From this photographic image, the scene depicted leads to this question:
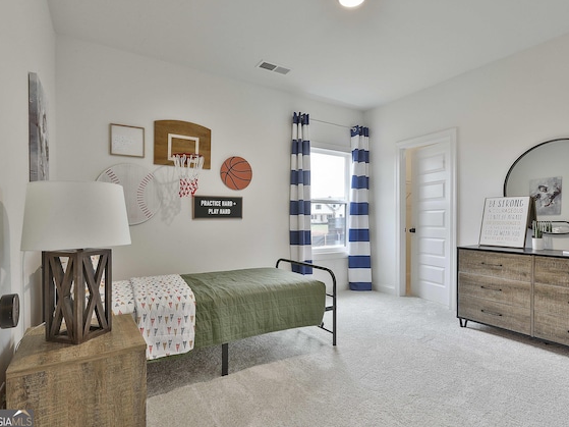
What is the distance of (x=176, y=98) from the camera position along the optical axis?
353cm

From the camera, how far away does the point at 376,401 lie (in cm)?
196

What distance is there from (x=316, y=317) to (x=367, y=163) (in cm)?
280

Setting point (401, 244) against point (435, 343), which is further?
point (401, 244)

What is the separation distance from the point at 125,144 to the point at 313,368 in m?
2.71

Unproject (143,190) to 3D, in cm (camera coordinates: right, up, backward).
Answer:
(-144, 24, -333)

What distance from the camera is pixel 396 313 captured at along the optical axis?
12.2 ft

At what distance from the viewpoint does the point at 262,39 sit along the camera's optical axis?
3014 mm

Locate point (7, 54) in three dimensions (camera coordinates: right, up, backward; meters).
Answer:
(-1.12, 0.64, -1.34)

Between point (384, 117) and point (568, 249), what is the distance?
108 inches

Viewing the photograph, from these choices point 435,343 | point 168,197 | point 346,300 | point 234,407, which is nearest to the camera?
point 234,407

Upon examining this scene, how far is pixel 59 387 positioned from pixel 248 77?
3.51 meters

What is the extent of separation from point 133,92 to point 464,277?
3.84 metres

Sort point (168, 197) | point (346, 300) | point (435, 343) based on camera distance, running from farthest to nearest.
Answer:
1. point (346, 300)
2. point (168, 197)
3. point (435, 343)

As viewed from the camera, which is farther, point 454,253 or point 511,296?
point 454,253

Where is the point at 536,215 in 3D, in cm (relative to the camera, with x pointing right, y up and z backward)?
(249, -2, -309)

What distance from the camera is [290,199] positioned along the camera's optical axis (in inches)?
167

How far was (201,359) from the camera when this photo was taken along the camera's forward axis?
2.59m

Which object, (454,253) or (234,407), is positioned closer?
(234,407)

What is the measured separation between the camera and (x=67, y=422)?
3.74ft

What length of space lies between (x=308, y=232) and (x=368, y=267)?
3.82ft

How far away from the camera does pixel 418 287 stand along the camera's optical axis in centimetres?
445

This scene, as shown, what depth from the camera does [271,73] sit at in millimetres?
3733
